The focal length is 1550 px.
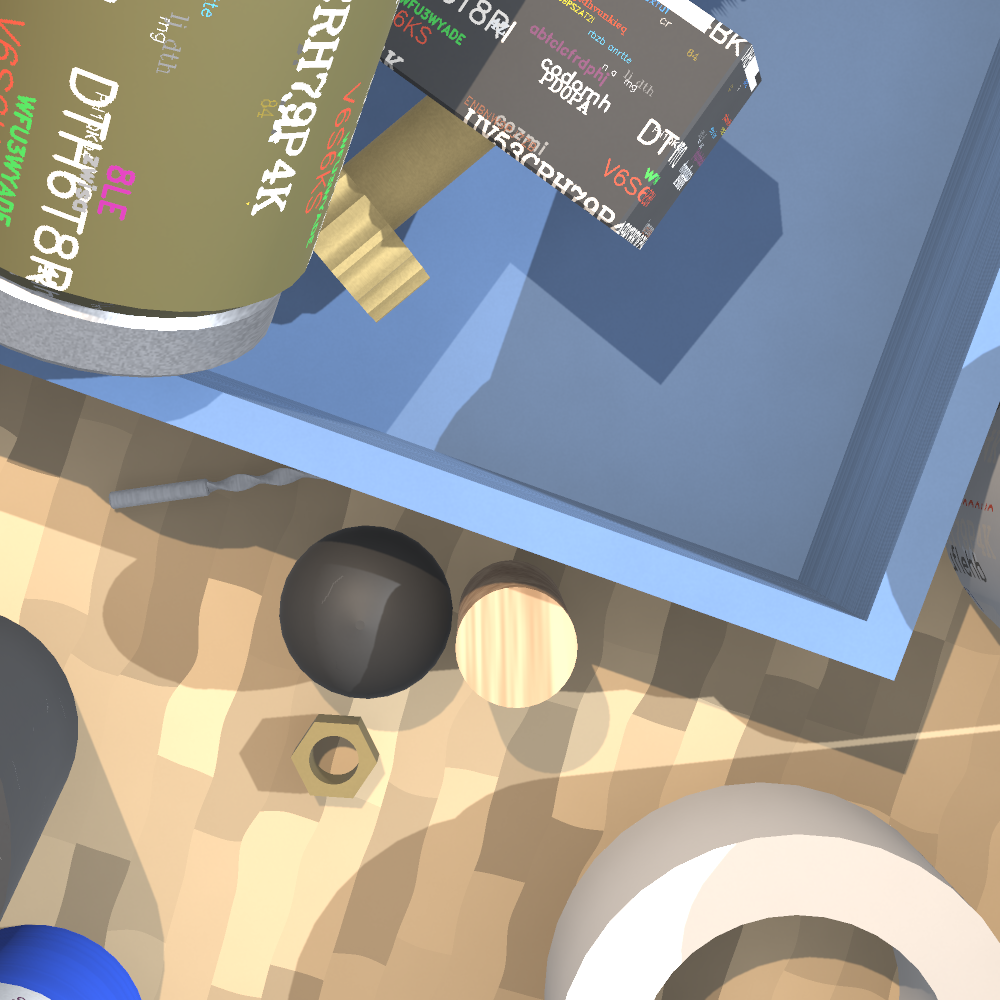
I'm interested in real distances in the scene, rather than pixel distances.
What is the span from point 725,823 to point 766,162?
16.7 centimetres

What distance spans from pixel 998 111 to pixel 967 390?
0.084 m

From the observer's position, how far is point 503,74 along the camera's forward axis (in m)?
0.322

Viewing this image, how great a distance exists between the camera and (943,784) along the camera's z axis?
1.350 ft

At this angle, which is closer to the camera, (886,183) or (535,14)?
(535,14)

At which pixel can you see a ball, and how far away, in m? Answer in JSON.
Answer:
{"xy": [366, 612], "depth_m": 0.363}

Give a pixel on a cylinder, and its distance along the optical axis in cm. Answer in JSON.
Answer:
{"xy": [514, 635], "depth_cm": 35.1}

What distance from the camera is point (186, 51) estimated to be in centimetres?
26.0

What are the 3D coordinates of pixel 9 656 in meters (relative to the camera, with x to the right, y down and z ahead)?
(-0.115, 0.037, 0.364)

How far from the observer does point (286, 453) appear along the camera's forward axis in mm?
328

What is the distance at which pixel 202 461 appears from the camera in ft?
1.321

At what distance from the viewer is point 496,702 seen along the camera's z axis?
352 millimetres

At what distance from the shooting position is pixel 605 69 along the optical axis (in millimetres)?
318

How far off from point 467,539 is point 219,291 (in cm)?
12.8

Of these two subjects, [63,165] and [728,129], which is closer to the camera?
[63,165]

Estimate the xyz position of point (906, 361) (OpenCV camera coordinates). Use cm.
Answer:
(9.8, -3.3, 37.4)

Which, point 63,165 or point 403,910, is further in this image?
point 403,910

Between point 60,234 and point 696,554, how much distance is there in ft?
0.517

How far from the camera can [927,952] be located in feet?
1.199
